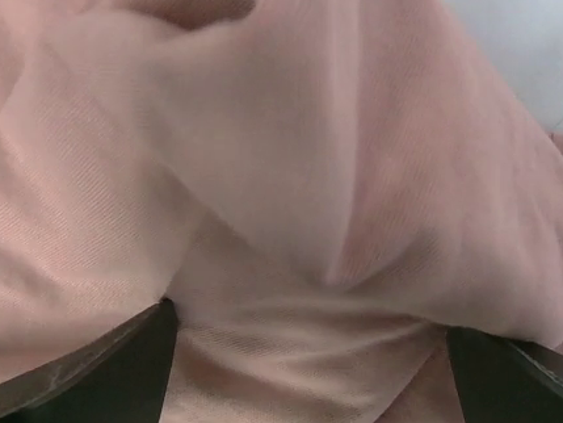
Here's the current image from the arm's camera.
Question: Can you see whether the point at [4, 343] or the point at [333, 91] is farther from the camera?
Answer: The point at [4, 343].

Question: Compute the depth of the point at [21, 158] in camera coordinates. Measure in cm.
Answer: About 13.2 cm.

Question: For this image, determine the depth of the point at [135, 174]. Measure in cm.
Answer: About 13.0 cm.

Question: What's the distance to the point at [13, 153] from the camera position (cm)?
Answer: About 13.2 cm.

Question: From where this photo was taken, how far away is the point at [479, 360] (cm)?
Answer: About 11.5 cm.

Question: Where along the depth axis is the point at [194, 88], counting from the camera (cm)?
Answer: About 11.3 cm.

